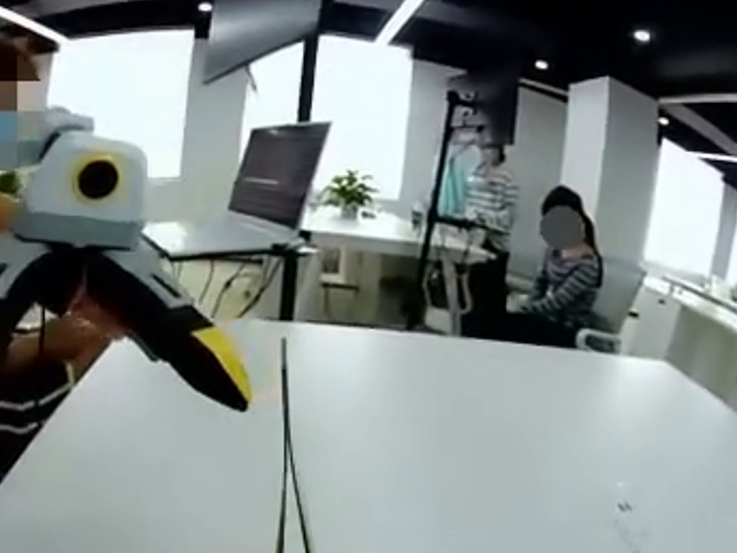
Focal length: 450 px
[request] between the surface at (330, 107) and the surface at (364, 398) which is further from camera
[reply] The surface at (330, 107)
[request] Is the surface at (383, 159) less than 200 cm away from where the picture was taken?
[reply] No
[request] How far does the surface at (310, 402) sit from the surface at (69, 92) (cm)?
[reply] 496 cm
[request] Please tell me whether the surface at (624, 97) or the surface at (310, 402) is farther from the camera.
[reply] The surface at (624, 97)
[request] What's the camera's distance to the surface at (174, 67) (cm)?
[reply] 399 cm
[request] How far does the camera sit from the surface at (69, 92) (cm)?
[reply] 377 cm
